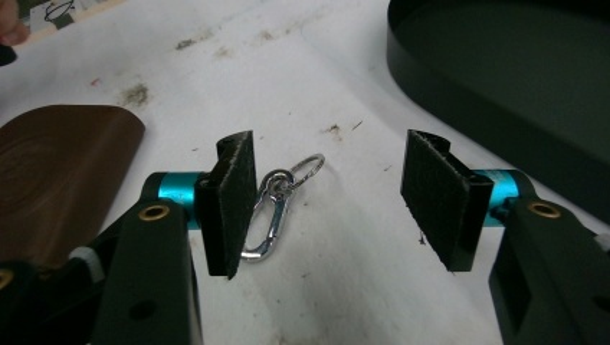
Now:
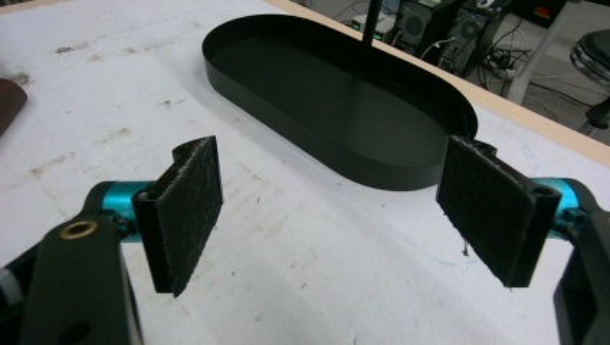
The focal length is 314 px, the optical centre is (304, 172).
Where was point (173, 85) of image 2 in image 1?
[337, 93]
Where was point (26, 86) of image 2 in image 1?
[144, 107]
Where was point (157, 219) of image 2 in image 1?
on the gripper
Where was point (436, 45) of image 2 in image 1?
out of view
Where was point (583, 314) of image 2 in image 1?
on the gripper
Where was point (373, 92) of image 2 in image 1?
out of view
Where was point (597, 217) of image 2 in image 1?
on the gripper
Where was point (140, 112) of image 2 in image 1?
[295, 149]
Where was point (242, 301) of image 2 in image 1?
out of view
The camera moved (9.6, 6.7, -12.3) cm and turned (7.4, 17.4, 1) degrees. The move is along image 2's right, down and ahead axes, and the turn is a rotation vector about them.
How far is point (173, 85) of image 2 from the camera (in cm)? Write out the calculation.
In image 1: (337, 93)
Lens distortion: small
Corrected for the turn = (337, 93) rotated by (-7.4, -17.4, -1) degrees = (240, 135)
Parallax in x = 240 - 173 = 67 px
Pixels from centre = 240 - 304 = -64 px
Depth = (focal length * move right - pixels from centre * move ahead) / parallax = (314 * 9.6 - (-64) * (-12.3)) / 67 = (3014.4 - 787.2) / 67 = 2227.2 / 67 = 33.2 cm
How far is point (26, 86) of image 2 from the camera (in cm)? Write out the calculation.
In image 1: (144, 107)
Lens distortion: small
Corrected for the turn = (144, 107) rotated by (-7.4, -17.4, -1) degrees = (1, 142)
Parallax in y = 142 - 86 = 56 px
Pixels from centre = 142 - 172 = -30 px
Depth = (focal length * move down - pixels from centre * move ahead) / parallax = (314 * 6.7 - (-30) * (-12.3)) / 56 = (2103.8 - 369) / 56 = 1734.8 / 56 = 31.0 cm
